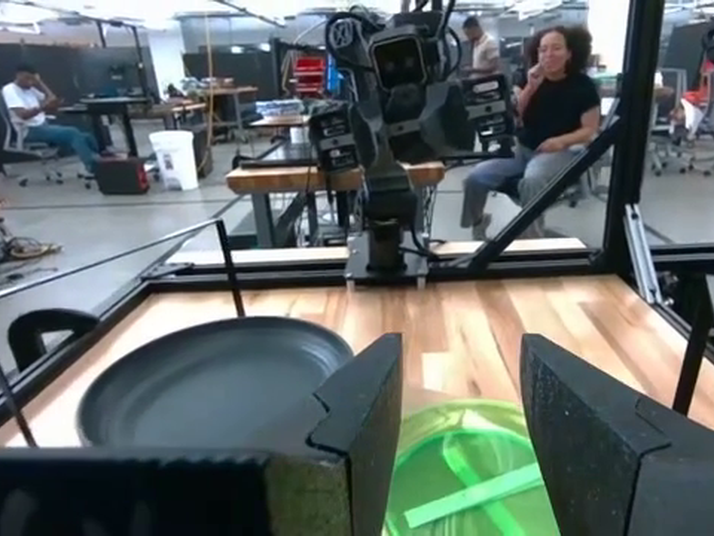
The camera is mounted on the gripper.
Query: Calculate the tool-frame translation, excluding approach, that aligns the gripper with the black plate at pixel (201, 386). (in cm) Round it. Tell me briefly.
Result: The gripper should go 21 cm left and 19 cm down.
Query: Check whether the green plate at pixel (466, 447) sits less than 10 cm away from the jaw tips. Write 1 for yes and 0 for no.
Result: 0
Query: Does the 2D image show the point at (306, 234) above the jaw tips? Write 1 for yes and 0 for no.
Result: 1.
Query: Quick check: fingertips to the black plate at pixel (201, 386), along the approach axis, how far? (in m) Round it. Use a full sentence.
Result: Along the gripper's pointing direction, the black plate at pixel (201, 386) lies ahead of the fingertips by 0.27 m.
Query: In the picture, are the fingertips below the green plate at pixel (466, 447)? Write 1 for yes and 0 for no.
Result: 0.
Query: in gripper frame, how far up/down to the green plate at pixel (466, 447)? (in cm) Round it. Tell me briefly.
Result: Shift 19 cm down.
